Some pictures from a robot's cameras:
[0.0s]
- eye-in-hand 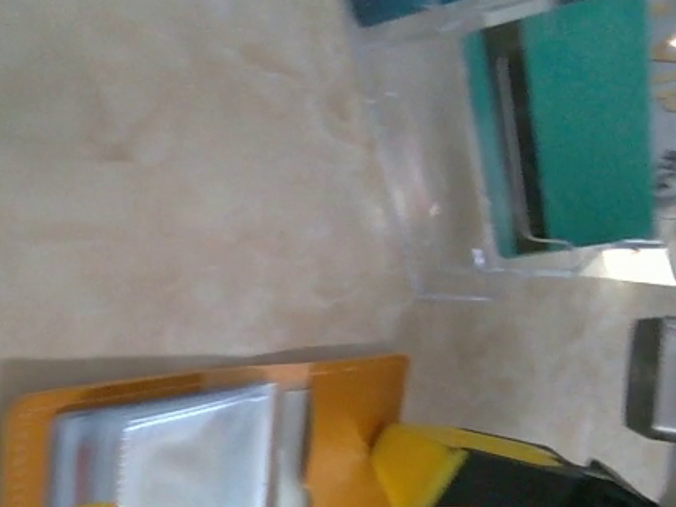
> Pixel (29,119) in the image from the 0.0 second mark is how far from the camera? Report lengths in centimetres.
13.6
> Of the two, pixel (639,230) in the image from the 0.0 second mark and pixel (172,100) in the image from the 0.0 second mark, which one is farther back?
pixel (639,230) in the image from the 0.0 second mark
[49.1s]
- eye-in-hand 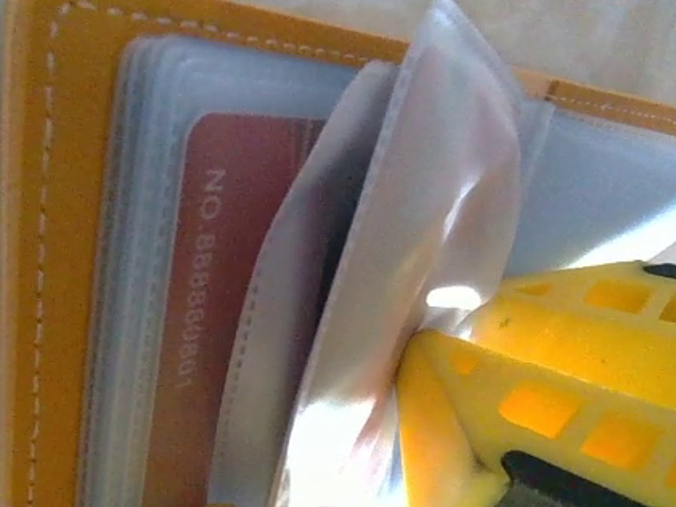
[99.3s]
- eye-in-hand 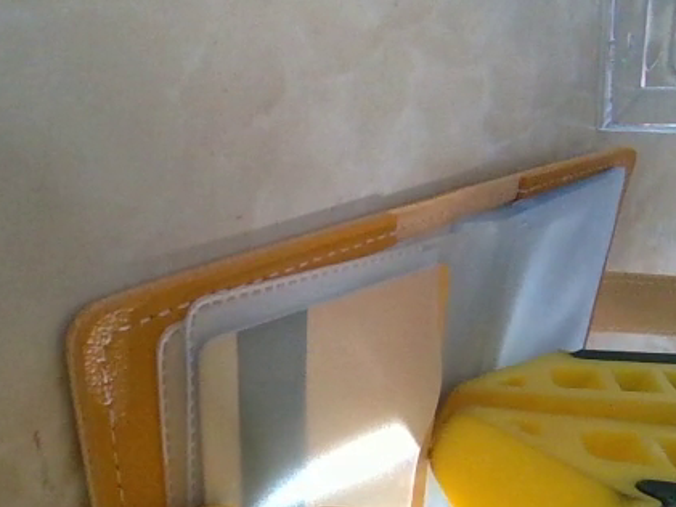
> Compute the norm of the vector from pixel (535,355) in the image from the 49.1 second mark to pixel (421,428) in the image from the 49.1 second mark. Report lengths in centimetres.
3.1
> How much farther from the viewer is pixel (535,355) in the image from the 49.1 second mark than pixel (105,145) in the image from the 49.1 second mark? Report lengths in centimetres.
6.4
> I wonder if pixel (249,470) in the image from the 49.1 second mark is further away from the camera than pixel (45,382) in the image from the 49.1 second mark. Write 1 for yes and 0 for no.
1
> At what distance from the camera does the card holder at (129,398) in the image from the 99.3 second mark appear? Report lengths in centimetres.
7.3
